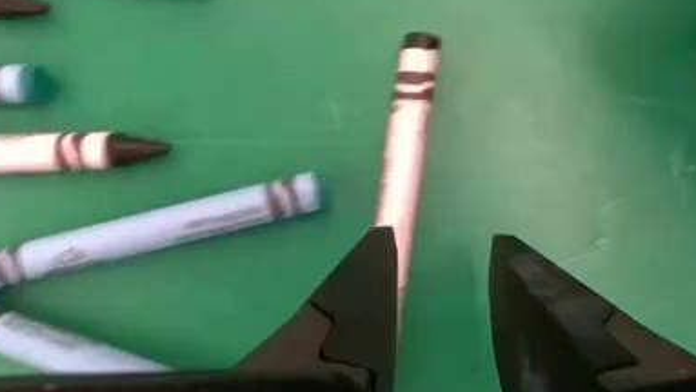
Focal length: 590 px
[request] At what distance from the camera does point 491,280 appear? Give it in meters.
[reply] 0.100 m
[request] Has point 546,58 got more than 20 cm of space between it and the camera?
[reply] No
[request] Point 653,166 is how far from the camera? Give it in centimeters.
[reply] 12.7 cm
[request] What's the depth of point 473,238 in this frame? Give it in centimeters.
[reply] 13.0 cm
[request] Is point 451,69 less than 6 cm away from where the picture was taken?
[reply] No
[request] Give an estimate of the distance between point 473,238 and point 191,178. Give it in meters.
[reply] 0.064 m
